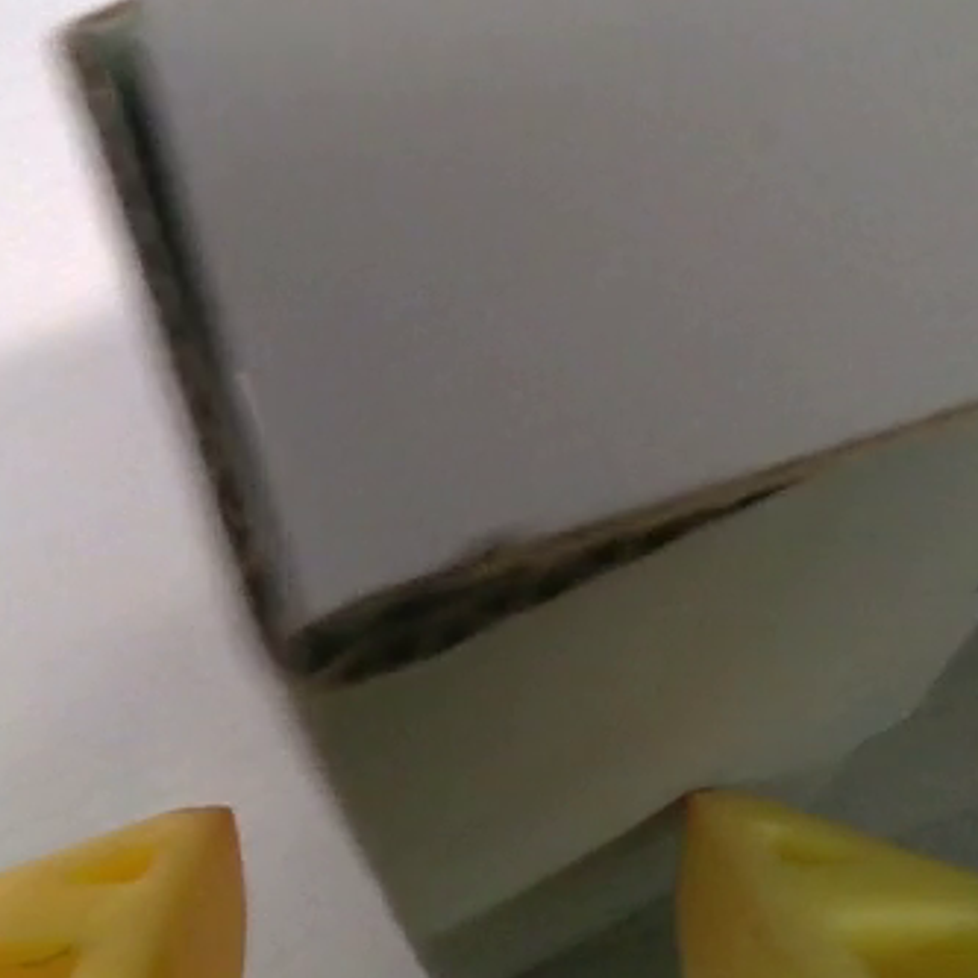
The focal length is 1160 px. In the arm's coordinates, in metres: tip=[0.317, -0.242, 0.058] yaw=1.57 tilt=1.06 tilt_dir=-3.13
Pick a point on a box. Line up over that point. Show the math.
Box: pixel (723, 233)
Spot straight below the gripper: (443, 864)
Gap right in the picture ≈ 0.015 m
Gap up in the picture ≈ 0.018 m
Picture right, in the arm's axes = (cos(yaw), sin(yaw)) = (cos(1.57), sin(1.57)) = (0.001, 1.000)
Picture up, in the arm's axes = (-sin(yaw), cos(yaw)) = (-1.000, 0.001)
Move = gap right × picture right + gap up × picture up = 0.015 × (0.001, 1.000) + 0.018 × (-1.000, 0.001) = (-0.018, 0.015) m
Goal = tip + move = (0.317, -0.242) + (-0.018, 0.015) = (0.299, -0.227) m
Length of the move = √((-0.018)² + 0.015²) = 0.023 m
Lined up already (within 0.02 m)? 0.023 ≥ 0.02, so no
